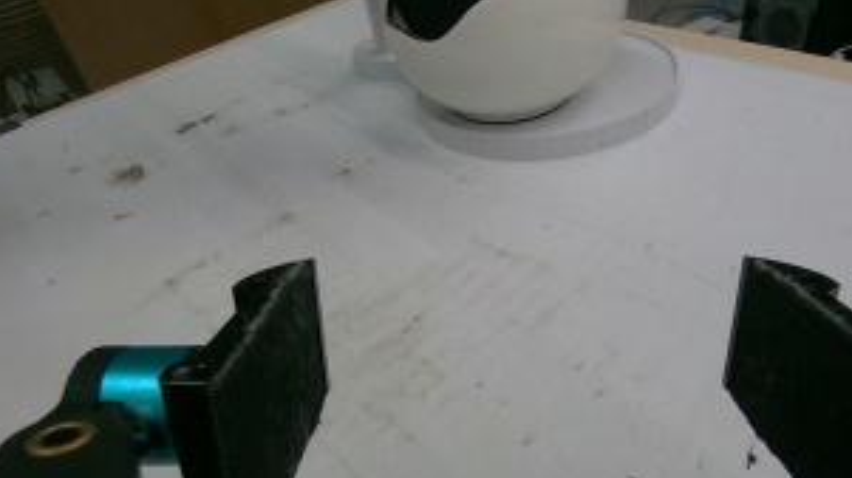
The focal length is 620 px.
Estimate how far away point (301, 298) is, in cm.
10.0
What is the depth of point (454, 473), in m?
0.20
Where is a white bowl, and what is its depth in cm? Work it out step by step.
Position in the image: (525, 49)
Edges: (397, 57), (607, 57)
Span in pixels = 607 - 397 = 210 px
Physical span ≈ 11.2 cm
Distance = focal length · physical span / span in pixels = 620 · 11.2 / 210 = 33.1 cm
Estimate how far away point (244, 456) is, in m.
0.08
